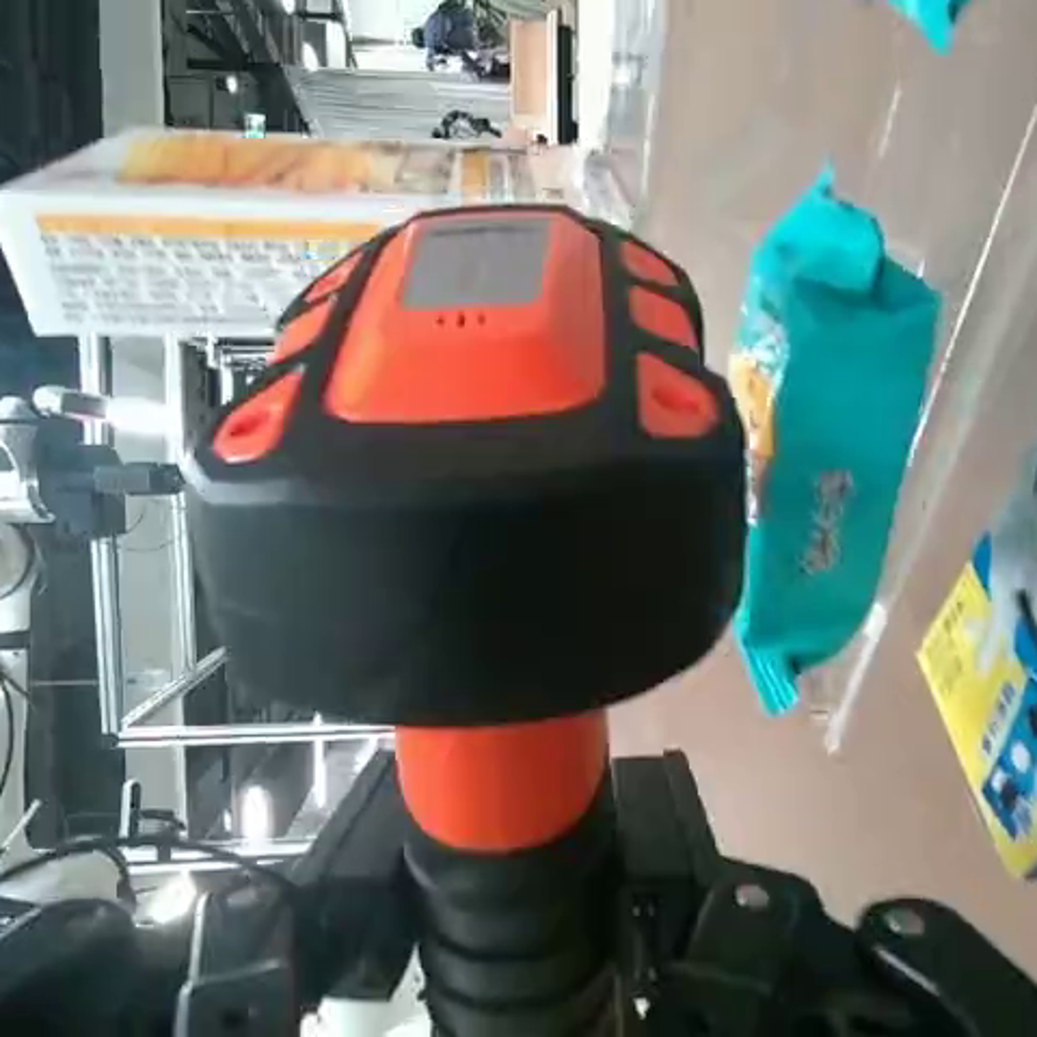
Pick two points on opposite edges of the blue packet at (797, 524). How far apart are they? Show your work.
True span: about 11.9 cm
Opposite edges: (763, 700), (860, 210)
Apparent span = sqrt((860 - 763)^2 + (700 - 210)^2) = 500 px
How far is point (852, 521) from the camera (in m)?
0.20
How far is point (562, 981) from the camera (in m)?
0.11
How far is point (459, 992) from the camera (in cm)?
11.1
